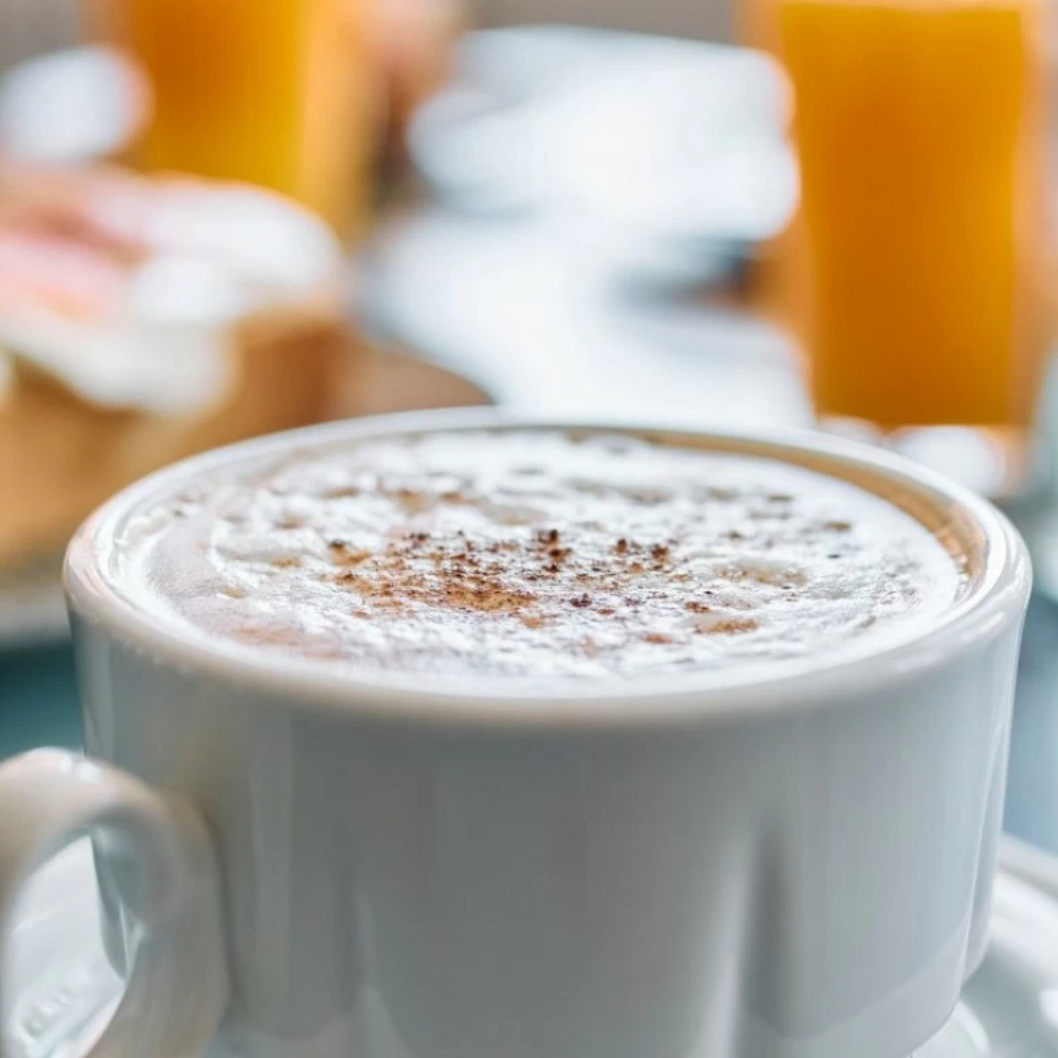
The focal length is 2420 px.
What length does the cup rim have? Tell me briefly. I'd put the cup rim at 87 mm.
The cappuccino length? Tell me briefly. About 89 mm, I think.
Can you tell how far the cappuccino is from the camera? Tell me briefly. It's about 253 mm away.
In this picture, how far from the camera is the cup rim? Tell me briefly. Looks like 212 mm.
